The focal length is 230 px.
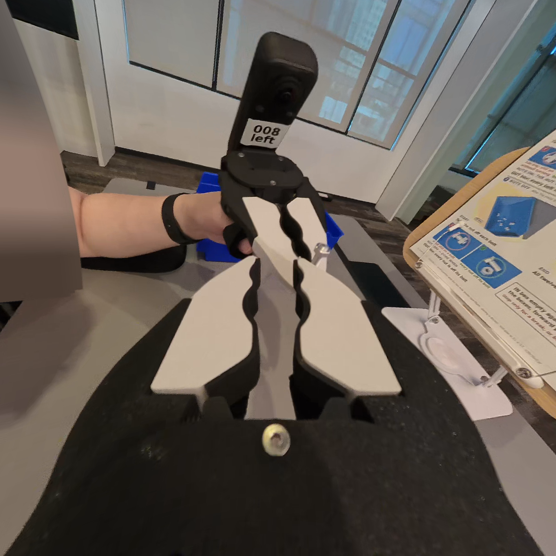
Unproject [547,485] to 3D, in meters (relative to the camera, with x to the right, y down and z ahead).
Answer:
(0.372, 0.287, 0.322)

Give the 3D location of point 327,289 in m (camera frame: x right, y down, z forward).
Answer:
(0.021, 0.005, 0.100)

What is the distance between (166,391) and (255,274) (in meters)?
0.07

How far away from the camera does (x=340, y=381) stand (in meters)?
0.06

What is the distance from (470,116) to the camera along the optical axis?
2.67 m

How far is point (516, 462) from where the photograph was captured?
1.098 feet

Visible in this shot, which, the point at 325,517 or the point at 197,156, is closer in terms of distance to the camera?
the point at 325,517

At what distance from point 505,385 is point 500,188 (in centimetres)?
178.8

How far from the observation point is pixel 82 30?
161.5cm

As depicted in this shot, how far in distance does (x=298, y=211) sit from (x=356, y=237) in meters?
0.60

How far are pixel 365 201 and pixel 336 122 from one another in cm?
131.1

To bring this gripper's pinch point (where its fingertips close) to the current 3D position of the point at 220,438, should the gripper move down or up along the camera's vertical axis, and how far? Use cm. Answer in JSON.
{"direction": "down", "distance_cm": 4.3}

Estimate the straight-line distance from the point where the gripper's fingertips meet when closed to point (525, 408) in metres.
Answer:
2.08

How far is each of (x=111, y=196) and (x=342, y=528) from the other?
41.6 centimetres

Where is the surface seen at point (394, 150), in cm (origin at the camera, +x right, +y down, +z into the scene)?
(152.6, -167.8, 306.2)

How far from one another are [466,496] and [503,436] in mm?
490

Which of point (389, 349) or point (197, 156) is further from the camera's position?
point (197, 156)

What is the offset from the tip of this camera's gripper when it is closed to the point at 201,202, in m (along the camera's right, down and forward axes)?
(-0.085, -0.074, 0.117)

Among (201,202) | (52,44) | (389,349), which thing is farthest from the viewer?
(52,44)

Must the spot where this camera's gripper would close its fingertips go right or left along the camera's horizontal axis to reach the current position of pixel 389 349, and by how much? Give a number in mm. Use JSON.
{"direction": "right", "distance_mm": 36}

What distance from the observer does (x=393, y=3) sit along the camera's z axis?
2.18 meters

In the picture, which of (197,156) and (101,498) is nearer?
(101,498)

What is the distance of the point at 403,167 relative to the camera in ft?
10.30

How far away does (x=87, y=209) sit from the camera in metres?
0.33

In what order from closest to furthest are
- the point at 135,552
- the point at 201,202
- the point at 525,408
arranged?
1. the point at 135,552
2. the point at 201,202
3. the point at 525,408

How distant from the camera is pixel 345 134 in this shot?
2.87 metres

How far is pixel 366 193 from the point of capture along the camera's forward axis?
3423mm
